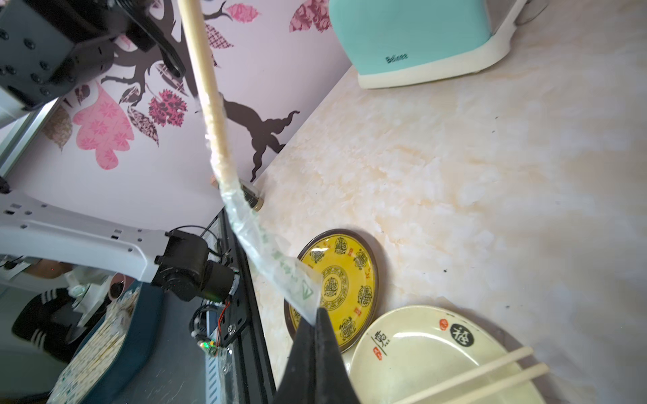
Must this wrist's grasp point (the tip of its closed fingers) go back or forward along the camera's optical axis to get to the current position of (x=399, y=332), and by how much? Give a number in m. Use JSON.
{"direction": "forward", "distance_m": 0.130}

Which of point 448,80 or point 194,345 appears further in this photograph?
point 194,345

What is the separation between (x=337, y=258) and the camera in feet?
1.069

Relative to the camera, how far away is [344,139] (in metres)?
0.478

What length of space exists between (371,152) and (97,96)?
61.3 cm

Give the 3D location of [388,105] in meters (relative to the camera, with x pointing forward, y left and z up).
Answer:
(0.437, -0.141, 0.160)

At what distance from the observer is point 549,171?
219 millimetres

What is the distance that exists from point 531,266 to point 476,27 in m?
0.270

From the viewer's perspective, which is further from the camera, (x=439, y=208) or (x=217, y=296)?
(x=217, y=296)

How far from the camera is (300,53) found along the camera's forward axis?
631 mm

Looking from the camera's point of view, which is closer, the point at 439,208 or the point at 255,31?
the point at 439,208

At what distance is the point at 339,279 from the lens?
30.6cm

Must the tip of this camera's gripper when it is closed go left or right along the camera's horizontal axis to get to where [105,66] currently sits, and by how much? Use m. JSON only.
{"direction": "left", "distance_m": 0.208}

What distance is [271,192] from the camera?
22.49 inches

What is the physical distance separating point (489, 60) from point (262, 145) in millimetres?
557

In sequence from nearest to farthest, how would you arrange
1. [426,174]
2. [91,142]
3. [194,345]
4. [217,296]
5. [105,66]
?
[105,66] → [426,174] → [217,296] → [194,345] → [91,142]

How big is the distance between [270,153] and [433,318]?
23.88 inches

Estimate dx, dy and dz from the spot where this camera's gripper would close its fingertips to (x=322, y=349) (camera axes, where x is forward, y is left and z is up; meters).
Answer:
(-0.025, -0.002, 0.005)

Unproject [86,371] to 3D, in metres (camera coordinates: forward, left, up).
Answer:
(0.519, 0.524, -0.380)

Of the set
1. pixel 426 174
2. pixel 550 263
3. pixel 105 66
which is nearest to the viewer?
pixel 550 263

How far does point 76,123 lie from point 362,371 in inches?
28.56

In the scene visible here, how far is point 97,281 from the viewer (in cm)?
98.5

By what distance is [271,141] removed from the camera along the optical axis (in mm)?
698

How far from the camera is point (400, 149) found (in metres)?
0.360

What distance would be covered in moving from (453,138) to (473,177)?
6.8 centimetres

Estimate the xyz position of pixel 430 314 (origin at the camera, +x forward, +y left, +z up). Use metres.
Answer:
(0.210, -0.107, -0.104)

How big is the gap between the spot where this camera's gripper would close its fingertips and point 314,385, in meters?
0.031
